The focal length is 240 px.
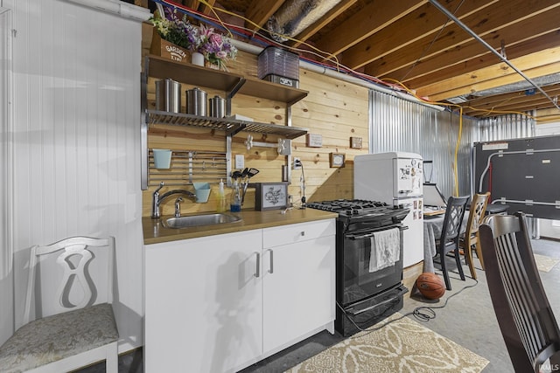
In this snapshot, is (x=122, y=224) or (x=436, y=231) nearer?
(x=122, y=224)

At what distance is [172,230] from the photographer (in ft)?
4.65

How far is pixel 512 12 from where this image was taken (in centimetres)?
209

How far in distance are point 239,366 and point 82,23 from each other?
2493 millimetres

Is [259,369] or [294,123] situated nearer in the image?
[259,369]

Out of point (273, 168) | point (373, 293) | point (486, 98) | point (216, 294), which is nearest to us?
point (216, 294)

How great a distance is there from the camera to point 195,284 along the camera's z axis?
1.38 metres

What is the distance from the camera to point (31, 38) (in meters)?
1.53

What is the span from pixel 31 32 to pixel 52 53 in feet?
0.46

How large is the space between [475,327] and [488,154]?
4.46 meters

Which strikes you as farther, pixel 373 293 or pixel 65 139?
pixel 373 293

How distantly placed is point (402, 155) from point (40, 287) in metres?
3.16

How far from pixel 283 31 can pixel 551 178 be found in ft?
18.2

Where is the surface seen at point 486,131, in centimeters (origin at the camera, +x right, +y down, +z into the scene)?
(461, -123, 545)

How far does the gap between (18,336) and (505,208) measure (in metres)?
6.02

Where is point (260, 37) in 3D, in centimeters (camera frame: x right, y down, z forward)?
(-18, -139, 229)

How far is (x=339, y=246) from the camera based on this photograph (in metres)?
1.96

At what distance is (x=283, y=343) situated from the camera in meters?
1.72

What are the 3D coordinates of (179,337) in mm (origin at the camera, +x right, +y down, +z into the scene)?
(-552, 833, 1348)

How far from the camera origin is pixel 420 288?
8.27 feet

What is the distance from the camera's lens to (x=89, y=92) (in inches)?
66.1

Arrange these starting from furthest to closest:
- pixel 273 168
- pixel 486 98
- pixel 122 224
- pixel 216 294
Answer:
pixel 486 98, pixel 273 168, pixel 122 224, pixel 216 294

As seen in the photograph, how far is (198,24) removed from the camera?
6.92ft
